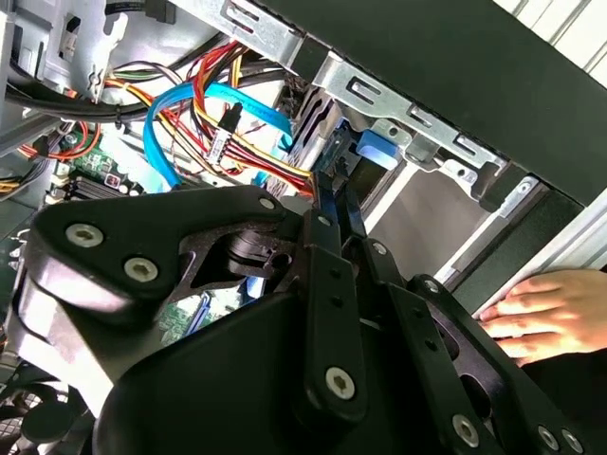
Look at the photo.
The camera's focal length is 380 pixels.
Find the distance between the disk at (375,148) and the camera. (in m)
0.147
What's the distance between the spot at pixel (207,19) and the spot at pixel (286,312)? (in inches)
3.8
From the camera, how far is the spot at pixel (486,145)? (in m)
0.143
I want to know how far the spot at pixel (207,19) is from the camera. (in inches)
4.7
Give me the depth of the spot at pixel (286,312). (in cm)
8.6
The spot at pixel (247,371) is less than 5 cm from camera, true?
nope
